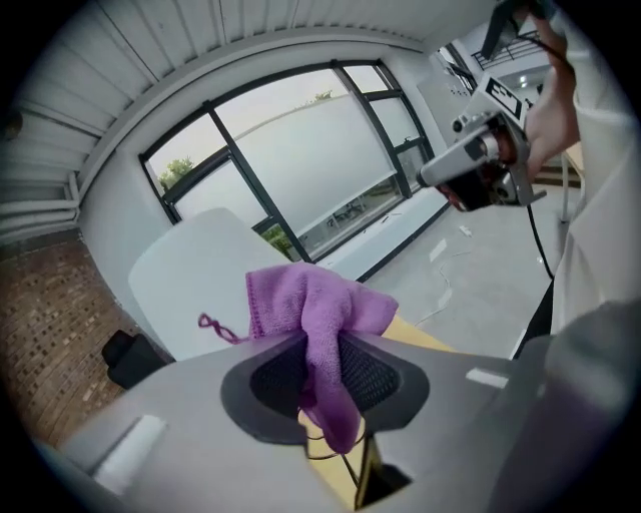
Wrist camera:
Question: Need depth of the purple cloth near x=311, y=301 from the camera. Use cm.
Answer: 10.3

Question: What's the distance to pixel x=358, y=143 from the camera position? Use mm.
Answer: 1564

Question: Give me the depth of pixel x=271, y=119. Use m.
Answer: 1.236

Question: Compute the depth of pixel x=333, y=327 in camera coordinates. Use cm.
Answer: 9.4

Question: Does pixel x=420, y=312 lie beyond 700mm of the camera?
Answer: yep

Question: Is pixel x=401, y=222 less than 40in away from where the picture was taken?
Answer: nope

